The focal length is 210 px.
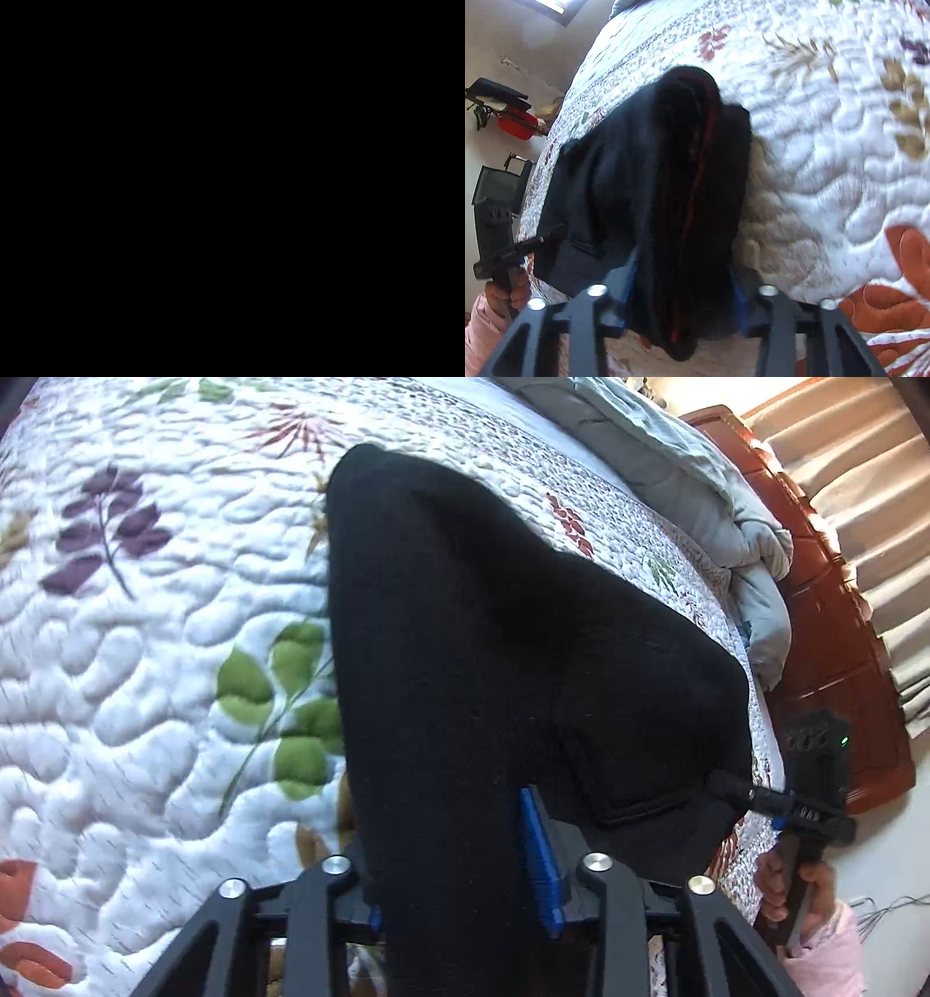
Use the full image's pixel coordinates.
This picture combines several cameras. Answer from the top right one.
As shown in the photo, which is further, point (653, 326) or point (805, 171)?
point (805, 171)

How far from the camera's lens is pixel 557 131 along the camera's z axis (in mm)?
618

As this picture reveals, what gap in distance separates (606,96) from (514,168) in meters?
2.007

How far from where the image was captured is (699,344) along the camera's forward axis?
11.7 centimetres

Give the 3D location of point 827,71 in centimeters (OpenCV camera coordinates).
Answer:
(10.2, -9.1, 12.1)

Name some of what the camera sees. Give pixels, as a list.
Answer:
- dark chair (497, 188)
- coat rack (467, 96)
- pants (648, 168)

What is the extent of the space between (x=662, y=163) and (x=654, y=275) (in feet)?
0.180

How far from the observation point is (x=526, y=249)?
0.186 metres

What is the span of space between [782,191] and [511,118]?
2361 millimetres

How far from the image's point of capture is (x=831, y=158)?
0.105 metres

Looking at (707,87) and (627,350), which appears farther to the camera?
(627,350)

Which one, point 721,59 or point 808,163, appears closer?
point 808,163

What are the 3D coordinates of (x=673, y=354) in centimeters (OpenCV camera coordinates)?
(-1.3, 10.2, 9.9)

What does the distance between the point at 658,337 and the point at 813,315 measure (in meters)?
0.081

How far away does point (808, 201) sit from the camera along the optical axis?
0.352 feet

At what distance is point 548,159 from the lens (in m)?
0.544

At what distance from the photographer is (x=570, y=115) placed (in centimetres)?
59.2

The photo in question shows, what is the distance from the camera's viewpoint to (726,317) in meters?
0.105
